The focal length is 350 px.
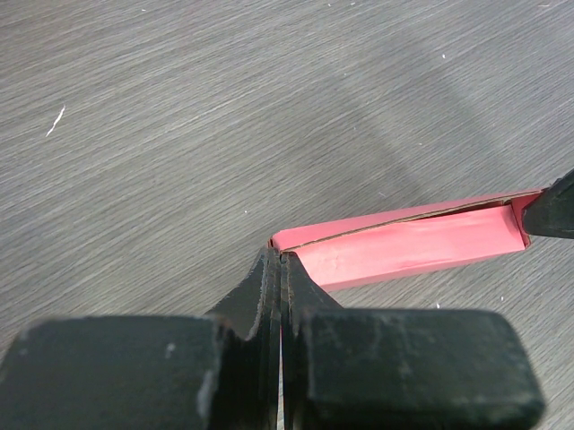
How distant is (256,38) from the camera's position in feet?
0.926

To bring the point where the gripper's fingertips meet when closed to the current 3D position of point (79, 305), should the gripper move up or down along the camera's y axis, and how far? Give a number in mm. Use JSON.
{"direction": "down", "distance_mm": 36}

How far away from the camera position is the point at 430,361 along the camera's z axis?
3.2 cm

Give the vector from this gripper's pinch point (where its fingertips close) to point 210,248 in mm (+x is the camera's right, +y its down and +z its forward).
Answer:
(-48, 3, 82)

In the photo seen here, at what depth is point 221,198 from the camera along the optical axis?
0.242m

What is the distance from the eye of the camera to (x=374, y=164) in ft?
0.865

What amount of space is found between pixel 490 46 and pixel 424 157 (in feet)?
0.449

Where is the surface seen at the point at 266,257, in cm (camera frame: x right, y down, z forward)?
(-0.8, 1.5, 13.4)

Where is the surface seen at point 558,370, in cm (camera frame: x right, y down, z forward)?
(18.4, 10.5, 23.8)

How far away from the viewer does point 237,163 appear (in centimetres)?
25.0

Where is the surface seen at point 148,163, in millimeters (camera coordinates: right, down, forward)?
(-96, -37, 242)

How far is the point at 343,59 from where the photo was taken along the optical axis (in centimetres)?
28.7

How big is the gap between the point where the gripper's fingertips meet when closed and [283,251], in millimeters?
8

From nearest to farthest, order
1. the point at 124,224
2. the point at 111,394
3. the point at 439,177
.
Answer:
the point at 111,394 → the point at 124,224 → the point at 439,177

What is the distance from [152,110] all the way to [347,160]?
146 millimetres

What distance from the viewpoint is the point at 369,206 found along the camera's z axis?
0.832 feet

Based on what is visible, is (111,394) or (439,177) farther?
(439,177)

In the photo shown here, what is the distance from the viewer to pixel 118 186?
0.772 feet

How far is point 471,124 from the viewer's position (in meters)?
0.285

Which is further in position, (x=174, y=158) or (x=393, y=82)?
(x=393, y=82)

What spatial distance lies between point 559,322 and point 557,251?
0.053 metres

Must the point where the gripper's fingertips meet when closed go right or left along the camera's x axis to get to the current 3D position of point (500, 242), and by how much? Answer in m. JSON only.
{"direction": "right", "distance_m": 0.107}

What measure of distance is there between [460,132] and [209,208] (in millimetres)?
206

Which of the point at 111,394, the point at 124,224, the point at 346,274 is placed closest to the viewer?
the point at 111,394

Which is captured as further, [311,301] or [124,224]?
[124,224]

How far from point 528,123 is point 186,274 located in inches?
11.76

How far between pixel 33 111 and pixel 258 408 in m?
0.270
